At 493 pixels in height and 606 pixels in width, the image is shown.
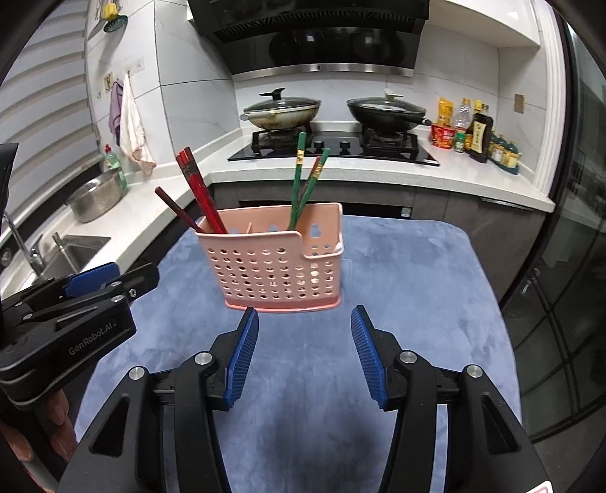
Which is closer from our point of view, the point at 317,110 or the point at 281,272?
the point at 281,272

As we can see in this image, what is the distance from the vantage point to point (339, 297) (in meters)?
0.362

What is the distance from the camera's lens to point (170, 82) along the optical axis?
0.562 meters

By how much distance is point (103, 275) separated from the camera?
137 millimetres

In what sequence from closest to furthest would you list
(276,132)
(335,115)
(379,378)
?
(379,378) → (276,132) → (335,115)

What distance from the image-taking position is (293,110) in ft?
2.429

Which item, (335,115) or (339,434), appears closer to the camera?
(339,434)

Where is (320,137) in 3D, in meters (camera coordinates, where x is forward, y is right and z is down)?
(0.955, 0.069, -0.524)

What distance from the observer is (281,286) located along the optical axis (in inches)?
12.58

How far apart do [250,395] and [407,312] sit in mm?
258

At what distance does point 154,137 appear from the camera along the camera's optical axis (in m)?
0.656

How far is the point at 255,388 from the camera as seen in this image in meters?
0.265

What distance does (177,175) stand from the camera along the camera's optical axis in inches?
29.18

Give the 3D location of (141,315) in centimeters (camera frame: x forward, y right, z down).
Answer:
(35.6, -30.8, 11.4)

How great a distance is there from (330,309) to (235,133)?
1.119 meters

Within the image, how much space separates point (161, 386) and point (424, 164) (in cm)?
83.8

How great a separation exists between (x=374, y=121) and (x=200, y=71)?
75.8 cm

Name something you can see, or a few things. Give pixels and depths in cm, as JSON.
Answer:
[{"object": "blue cloth", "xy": [417, 303], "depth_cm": 34.3}, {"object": "pink perforated utensil holder", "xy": [278, 266], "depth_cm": 29.4}]
